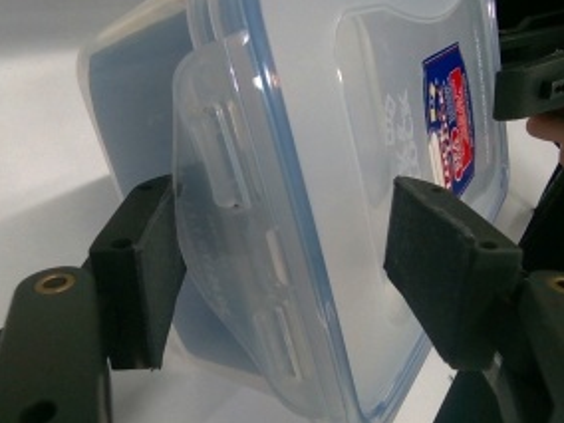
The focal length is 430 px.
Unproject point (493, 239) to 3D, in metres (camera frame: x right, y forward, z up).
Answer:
(0.037, 0.078, -0.005)

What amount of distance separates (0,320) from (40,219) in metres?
0.036

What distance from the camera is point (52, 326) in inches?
2.33

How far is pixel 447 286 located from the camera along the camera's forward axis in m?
0.083

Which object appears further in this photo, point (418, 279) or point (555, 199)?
point (555, 199)

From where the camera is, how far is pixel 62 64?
0.177 m

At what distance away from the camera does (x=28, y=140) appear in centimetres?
15.2

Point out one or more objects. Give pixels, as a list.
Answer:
- box (334, 132)

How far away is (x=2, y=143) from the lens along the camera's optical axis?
0.479 ft

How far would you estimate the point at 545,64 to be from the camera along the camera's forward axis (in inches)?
7.56

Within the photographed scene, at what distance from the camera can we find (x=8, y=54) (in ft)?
0.540

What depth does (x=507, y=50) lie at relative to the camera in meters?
0.244

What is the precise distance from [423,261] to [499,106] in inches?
5.60

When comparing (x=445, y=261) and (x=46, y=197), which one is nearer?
(x=445, y=261)

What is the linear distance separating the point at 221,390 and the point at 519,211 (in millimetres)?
314

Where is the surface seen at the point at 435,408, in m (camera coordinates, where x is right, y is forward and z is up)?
(0.072, 0.204, -0.092)

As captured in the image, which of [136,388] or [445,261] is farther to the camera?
[136,388]
